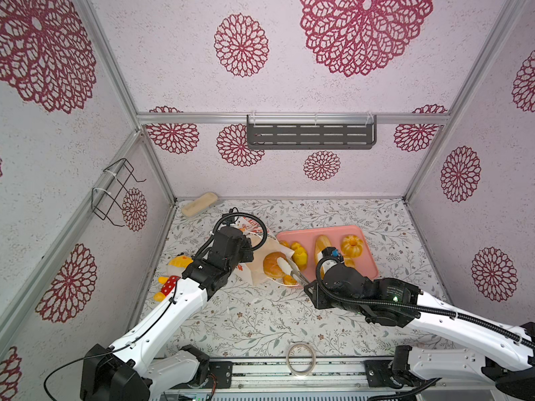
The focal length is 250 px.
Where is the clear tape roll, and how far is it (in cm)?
(298, 374), 75.4 cm
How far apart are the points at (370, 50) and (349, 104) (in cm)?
17.4
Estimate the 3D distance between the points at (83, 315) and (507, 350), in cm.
99.2
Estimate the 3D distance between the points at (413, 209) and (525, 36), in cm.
72.3
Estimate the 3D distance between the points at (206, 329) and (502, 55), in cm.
128.6
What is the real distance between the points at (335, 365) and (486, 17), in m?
1.139
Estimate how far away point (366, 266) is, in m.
0.991
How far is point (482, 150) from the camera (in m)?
0.831
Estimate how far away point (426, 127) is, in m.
1.003
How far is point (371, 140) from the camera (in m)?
0.945
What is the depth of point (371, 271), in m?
0.986
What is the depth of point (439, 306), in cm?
44.6
